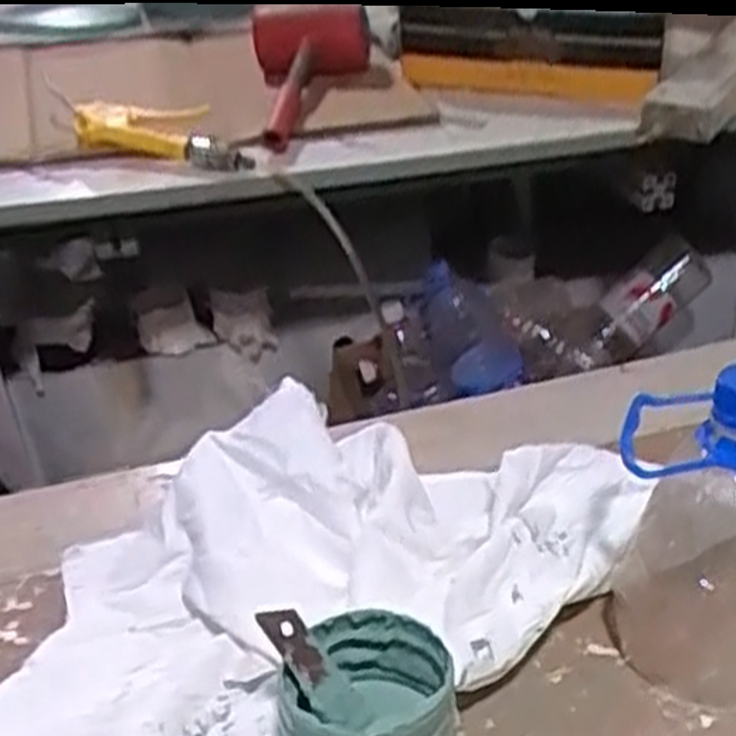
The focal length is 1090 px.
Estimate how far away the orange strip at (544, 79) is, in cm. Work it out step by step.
Edge pixels: (402, 71), (652, 89)
Real span: about 22.7 cm
Span in pixels = sqrt((652 - 402)^2 + (89 - 71)^2) = 251 px
Distance from the camera = focal length * real span / span in pixels = 1090 * 22.7 / 251 = 98.6 cm
